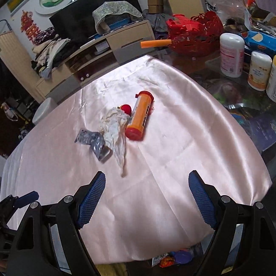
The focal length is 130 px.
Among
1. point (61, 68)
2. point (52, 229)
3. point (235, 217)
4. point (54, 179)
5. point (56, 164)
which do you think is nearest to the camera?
point (235, 217)

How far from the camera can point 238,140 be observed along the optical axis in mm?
140

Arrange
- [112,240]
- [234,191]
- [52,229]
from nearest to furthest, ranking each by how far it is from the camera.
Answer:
[234,191]
[112,240]
[52,229]

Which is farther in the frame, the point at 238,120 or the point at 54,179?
the point at 54,179

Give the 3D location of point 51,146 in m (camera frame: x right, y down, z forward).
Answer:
(-0.256, 0.022, 0.326)

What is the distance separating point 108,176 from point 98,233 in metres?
0.10

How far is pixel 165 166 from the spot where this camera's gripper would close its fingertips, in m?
0.06

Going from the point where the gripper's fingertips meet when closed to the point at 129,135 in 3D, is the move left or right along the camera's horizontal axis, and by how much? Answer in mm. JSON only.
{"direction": "left", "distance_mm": 22}

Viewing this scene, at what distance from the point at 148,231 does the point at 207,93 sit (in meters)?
0.24

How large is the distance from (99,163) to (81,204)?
0.16 meters

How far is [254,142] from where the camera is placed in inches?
6.15

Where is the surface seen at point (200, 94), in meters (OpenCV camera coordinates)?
(0.110, -0.078, 0.207)

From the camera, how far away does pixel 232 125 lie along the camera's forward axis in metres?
0.15

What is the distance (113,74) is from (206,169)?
412 mm

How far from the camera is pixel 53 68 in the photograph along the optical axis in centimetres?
107.7

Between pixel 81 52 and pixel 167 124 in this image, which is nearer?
pixel 167 124

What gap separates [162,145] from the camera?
20.0 centimetres

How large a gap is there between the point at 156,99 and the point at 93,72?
4.799 feet

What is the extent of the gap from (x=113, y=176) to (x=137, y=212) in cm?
7.1

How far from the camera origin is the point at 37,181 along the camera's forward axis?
27.0 centimetres

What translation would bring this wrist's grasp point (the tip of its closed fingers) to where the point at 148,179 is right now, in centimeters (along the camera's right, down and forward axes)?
(0.5, 2.0, 5.1)

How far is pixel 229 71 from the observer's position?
0.22m

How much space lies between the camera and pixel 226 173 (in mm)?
137

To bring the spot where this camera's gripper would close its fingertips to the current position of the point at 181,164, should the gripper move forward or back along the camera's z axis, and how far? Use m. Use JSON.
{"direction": "forward", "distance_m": 0.044}

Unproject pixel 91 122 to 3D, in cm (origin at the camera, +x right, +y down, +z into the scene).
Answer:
(-11.4, -3.7, 30.4)

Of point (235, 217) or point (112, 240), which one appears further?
point (112, 240)

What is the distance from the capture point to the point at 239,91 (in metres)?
0.21
